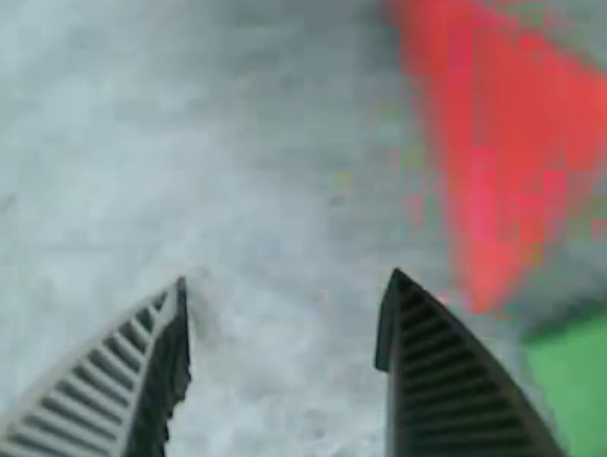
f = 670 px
<question>Work out how far the spot at column 557, row 306 is from the camera's viewpoint.</question>
<answer>about 193 mm</answer>
<question>Work out how far the spot at column 219, row 300 is from the camera's viewpoint.</question>
<answer>about 201 mm</answer>
<question>Work out how far the spot at column 160, row 17 is from the camera's viewpoint.</question>
<answer>about 182 mm</answer>
<question>Work out how far the spot at column 558, row 165 is from the camera's viewpoint.</question>
<answer>about 184 mm</answer>
<question>Work out how far the spot at column 358, row 427 is from the camera's viewpoint.</question>
<answer>about 207 mm</answer>
<question>Work out how far the spot at column 224, row 53 is from the camera's viewpoint.</question>
<answer>about 183 mm</answer>
<question>Can you tell how far the spot at column 133, row 266 is from the camera?</question>
<answer>about 200 mm</answer>
<question>how far is the spot at column 557, row 306 from the spot at column 133, row 266 in real life</question>
<answer>about 122 mm</answer>
